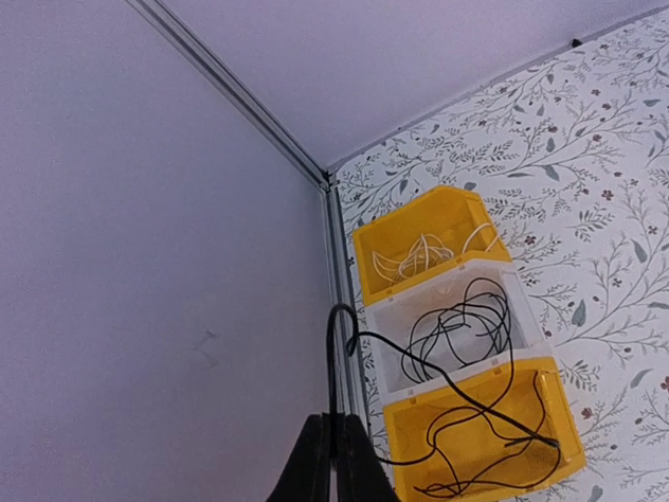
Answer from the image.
How far away from the viewer does the surface at [487, 364] sit?

Around 30.6 cm

From the camera, how far is the surface at [374, 9]?

Around 50.0 cm

camera to the surface at [251, 302] distance pls

Around 43.3 cm

